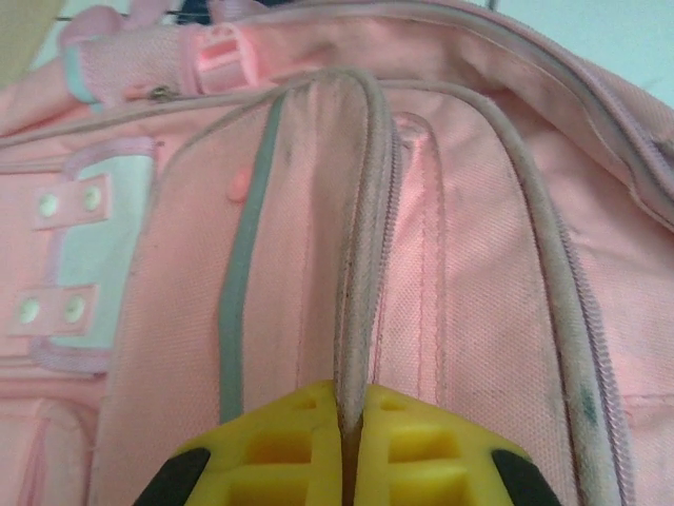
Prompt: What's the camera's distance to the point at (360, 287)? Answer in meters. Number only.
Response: 0.093

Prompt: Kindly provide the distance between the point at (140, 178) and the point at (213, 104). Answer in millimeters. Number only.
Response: 51

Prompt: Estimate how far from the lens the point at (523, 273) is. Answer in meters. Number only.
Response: 0.111

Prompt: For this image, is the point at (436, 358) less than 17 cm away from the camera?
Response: yes

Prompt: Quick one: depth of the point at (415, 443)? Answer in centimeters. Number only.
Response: 7.2

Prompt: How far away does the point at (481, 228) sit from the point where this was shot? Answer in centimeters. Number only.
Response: 12.1

